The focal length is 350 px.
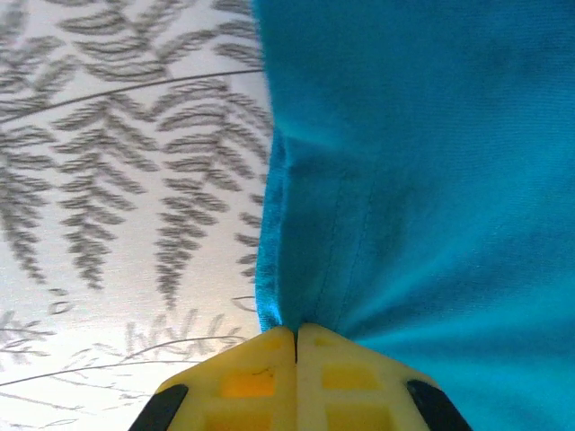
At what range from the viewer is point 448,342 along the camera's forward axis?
102mm

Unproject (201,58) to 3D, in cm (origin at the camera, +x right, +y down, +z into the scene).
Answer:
(-1.8, -3.2, 7.0)

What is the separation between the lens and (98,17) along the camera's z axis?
0.07 m

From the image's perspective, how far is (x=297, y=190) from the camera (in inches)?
3.21

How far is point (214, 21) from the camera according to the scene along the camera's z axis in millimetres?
69

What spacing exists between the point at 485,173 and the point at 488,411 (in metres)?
0.08

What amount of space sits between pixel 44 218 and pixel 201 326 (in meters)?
0.04

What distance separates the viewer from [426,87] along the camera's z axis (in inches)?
3.01

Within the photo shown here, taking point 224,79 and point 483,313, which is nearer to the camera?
point 224,79

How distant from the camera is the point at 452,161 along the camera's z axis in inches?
3.27

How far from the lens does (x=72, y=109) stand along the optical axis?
71mm

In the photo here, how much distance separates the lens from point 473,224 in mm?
90

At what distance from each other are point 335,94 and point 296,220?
0.098ft

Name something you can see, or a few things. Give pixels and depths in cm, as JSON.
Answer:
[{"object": "t-shirt", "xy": [422, 180], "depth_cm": 8.4}]

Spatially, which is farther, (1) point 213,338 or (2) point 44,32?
(1) point 213,338

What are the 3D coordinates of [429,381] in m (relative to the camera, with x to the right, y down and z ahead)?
(0.025, 0.030, 0.063)

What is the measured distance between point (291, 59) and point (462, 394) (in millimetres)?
112
